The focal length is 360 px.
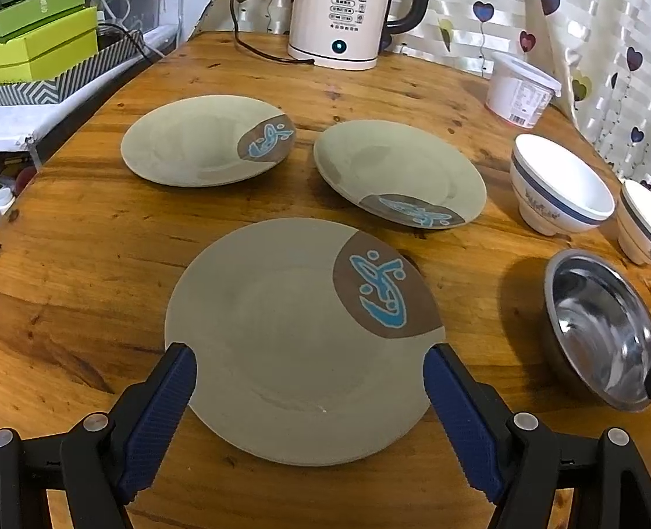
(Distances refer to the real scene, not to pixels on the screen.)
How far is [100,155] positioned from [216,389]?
248 millimetres

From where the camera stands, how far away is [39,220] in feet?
0.695

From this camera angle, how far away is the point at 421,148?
0.319m

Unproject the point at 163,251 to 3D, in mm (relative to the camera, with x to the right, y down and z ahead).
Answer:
(-104, -8, 215)

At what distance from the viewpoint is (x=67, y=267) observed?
19.2cm

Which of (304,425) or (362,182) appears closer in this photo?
(304,425)

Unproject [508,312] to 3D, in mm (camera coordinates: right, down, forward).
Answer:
(128, 34, 226)

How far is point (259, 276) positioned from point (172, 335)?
6.3 cm

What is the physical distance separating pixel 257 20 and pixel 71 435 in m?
0.745

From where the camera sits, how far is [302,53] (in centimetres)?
46.7

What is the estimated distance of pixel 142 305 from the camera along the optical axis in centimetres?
18.8

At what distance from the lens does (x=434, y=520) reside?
13.6 centimetres

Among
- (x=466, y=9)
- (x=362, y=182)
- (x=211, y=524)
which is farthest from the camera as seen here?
(x=466, y=9)

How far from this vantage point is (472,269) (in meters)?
0.247

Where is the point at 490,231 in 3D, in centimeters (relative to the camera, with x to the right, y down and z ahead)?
(13.9, -2.7, 27.8)

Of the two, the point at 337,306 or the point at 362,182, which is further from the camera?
the point at 362,182

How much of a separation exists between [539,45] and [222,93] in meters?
0.672

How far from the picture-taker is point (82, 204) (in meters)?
0.228

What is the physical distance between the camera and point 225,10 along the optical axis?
53.5 cm

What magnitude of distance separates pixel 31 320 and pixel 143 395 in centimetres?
15.8

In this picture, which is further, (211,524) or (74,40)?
(74,40)

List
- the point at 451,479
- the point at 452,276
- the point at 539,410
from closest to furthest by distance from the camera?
the point at 451,479 → the point at 539,410 → the point at 452,276
